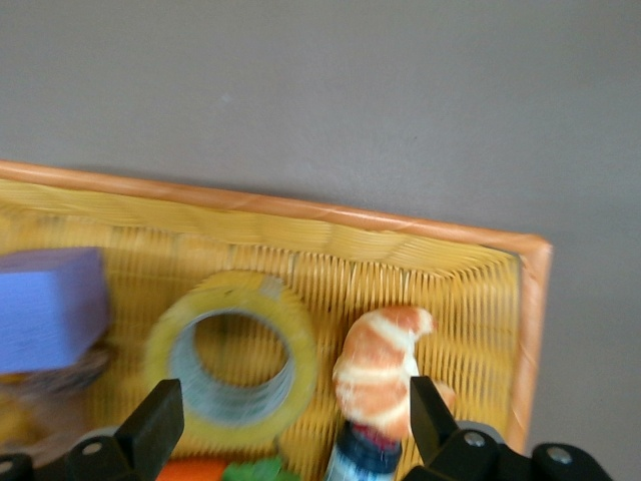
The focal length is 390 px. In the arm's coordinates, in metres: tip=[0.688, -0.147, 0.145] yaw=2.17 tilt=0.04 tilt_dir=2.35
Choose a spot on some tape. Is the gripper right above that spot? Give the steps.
Tape: at (225, 415)
Where the gripper would land: (299, 322)
Offset right in the image ≈ -0.052 m
Offset up in the image ≈ -0.069 m
Image right, in the arm's axes = (cos(yaw), sin(yaw)) = (cos(2.17), sin(2.17)) = (-0.564, 0.826)
Image up, in the arm's axes = (-sin(yaw), cos(yaw)) = (-0.826, -0.564)
Move = offset right * image right + offset up * image up = -0.052 * (-0.564, 0.826) + (-0.069) * (-0.826, -0.564) = (0.086, -0.004) m
New position = tip + move = (0.688, -0.147) + (0.086, -0.004) = (0.774, -0.151) m
Distance to move = sqrt(0.086^2 + (-0.004)^2) = 0.086 m
Lined up (within 0.02 m)? 0.086 >= 0.02, so no
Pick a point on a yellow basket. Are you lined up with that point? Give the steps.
Yellow basket: at (165, 235)
Where the gripper would land: (299, 322)
Offset right in the image ≈ -0.095 m
Offset up in the image ≈ 0.052 m
Image right, in the arm's axes = (cos(yaw), sin(yaw)) = (cos(2.17), sin(2.17)) = (-0.564, 0.826)
Image up, in the arm's axes = (-sin(yaw), cos(yaw)) = (-0.826, -0.564)
Move = offset right * image right + offset up * image up = -0.095 * (-0.564, 0.826) + 0.052 * (-0.826, -0.564) = (0.011, -0.108) m
New position = tip + move = (0.688, -0.147) + (0.011, -0.108) = (0.699, -0.255) m
Distance to move = sqrt(0.011^2 + (-0.108)^2) = 0.109 m
Lined up (within 0.02 m)? 0.109 >= 0.02, so no
